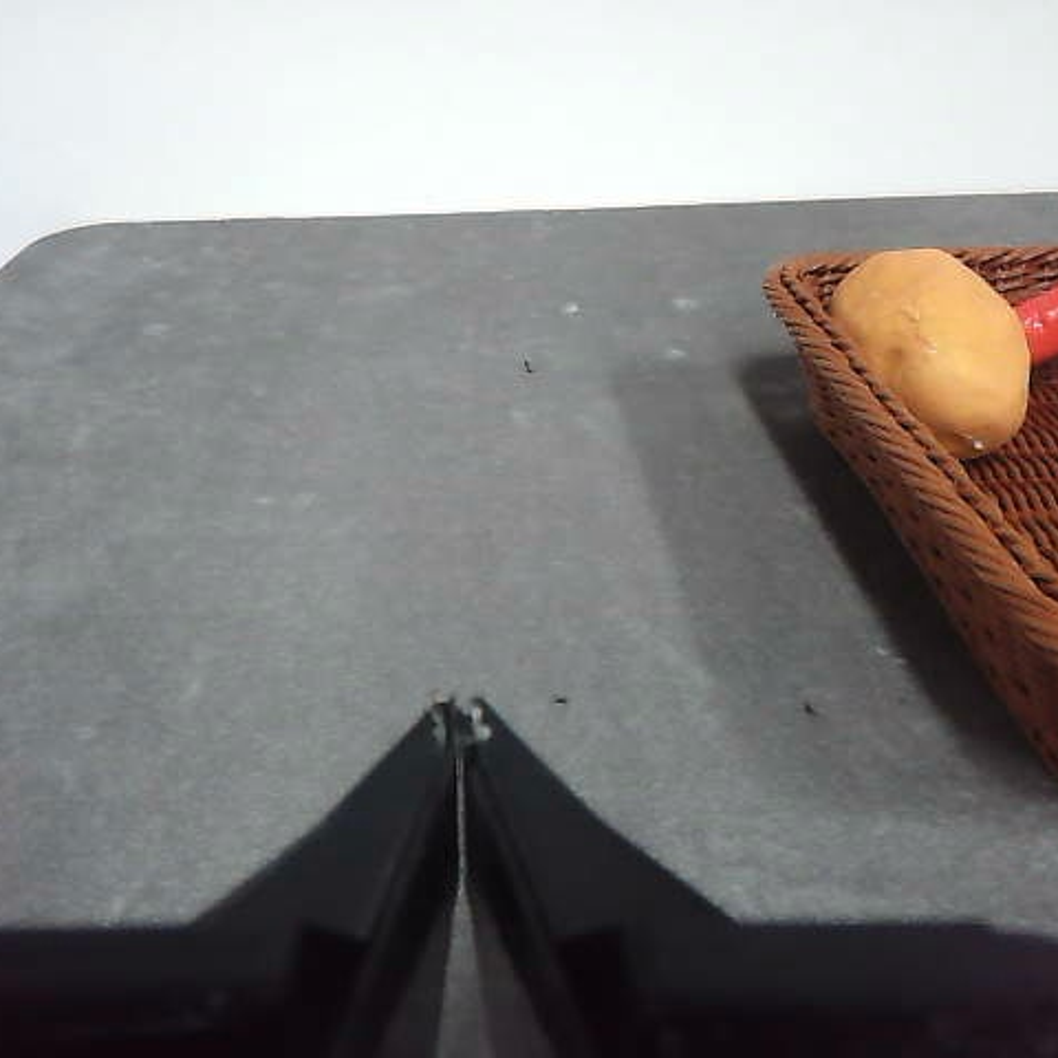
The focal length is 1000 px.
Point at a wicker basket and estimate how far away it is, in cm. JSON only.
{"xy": [968, 527], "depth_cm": 26.2}
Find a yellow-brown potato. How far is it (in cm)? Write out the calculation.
Pixel: (935, 331)
Opposite edges: (865, 262), (1022, 419)
Size in pixels = √((1022 − 865)² + (419 − 262)²) = 222 px
Actual size ≈ 8.5 cm
Distance from the camera = focal length × actual size / size in pixels = 1000 × 8.5 / 222 = 38.3 cm
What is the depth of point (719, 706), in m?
0.30
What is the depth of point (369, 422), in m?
0.46
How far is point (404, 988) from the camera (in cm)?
9.1
